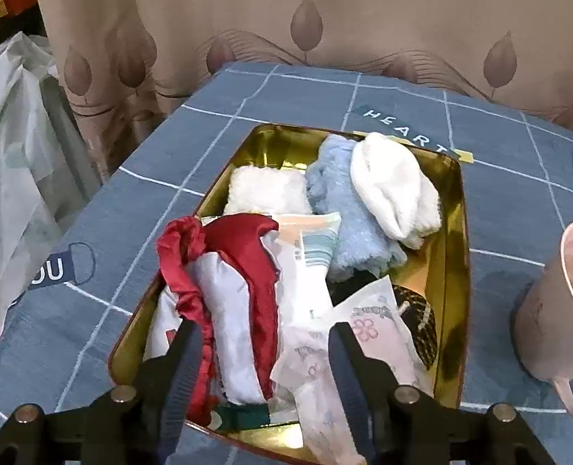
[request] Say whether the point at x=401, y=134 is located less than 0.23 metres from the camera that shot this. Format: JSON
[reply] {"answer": false}
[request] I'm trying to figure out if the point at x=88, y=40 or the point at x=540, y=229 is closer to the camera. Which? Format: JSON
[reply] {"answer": "point at x=540, y=229"}
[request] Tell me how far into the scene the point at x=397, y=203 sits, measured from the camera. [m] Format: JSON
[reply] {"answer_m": 0.192}
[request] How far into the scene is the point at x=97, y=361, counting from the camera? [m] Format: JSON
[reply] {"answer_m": 0.195}
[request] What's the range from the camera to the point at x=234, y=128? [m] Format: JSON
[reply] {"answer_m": 0.359}
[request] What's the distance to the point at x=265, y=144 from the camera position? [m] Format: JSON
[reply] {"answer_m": 0.285}
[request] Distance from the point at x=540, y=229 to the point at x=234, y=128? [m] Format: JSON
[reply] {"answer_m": 0.335}
